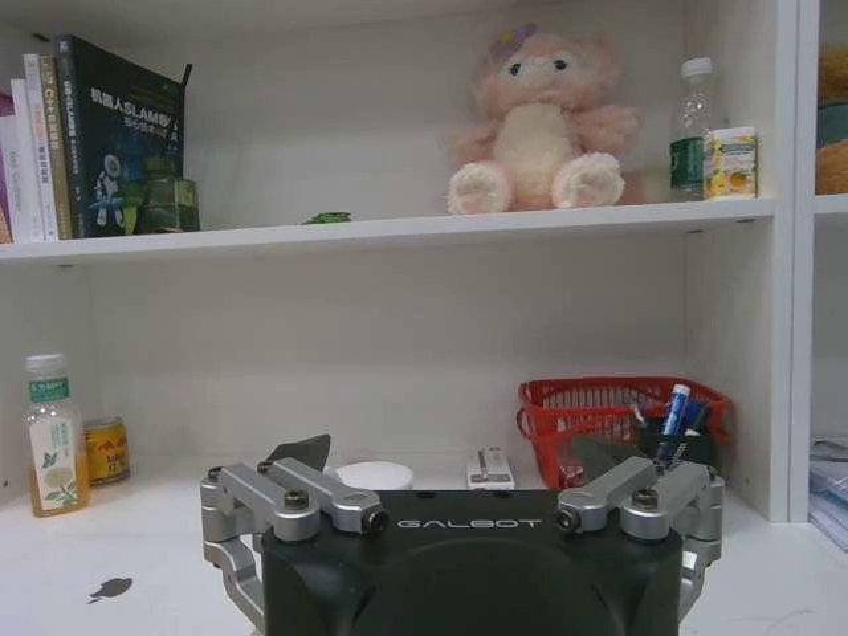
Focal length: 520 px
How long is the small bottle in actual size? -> 20.3 centimetres
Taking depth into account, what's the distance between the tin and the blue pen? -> 76.1 centimetres
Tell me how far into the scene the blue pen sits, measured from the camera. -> 58.4 centimetres
